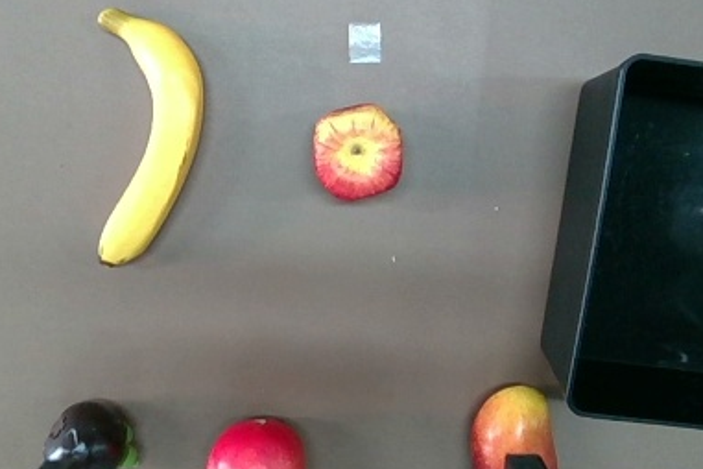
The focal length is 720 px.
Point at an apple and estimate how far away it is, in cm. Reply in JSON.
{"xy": [357, 139], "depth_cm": 49.5}
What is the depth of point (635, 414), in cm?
47.4
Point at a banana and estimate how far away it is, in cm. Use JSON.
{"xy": [166, 61], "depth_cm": 51.6}
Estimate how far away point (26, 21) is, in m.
0.540
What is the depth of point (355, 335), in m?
0.569
